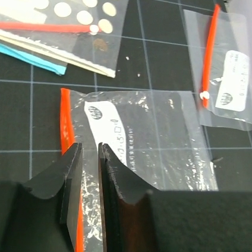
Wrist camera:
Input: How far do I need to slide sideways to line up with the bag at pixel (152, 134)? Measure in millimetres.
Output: 102 millimetres to the right
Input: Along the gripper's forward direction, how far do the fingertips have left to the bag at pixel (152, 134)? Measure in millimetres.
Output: 155 millimetres
